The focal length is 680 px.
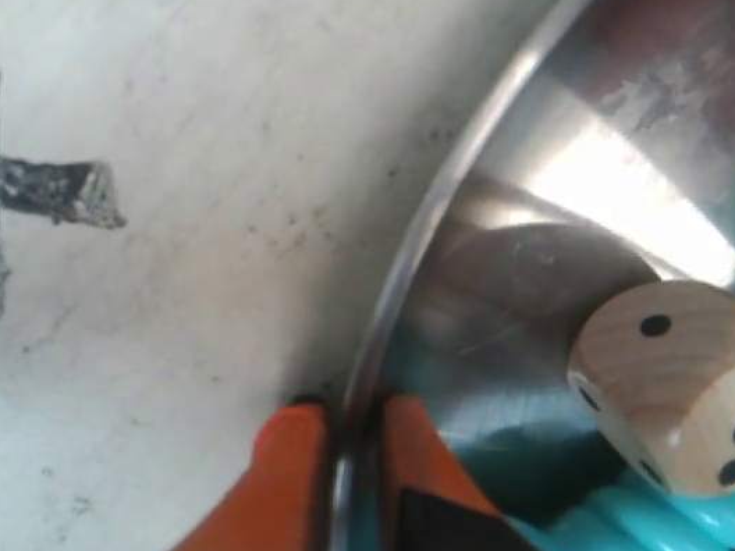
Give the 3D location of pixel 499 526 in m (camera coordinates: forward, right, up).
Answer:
(0.079, 0.015, -0.029)

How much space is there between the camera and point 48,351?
0.103m

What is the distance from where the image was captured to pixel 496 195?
107 mm

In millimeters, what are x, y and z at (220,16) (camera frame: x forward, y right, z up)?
(94, -20, 36)

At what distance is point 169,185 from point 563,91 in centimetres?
6.0

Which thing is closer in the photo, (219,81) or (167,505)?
(219,81)

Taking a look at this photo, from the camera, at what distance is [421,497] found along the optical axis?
0.085 metres

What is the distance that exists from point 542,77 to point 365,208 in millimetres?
33

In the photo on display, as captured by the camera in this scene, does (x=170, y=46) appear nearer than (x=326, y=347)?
Yes

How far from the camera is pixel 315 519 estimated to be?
96 mm

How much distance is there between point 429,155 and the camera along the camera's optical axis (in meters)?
0.112

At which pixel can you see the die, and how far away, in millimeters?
[685,387], 103 millimeters

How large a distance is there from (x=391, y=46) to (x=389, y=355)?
0.159 feet

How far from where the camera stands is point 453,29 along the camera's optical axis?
10.5 cm

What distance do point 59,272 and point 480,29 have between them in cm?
7.3

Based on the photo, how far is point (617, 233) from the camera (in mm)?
116

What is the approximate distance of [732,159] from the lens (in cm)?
11.6
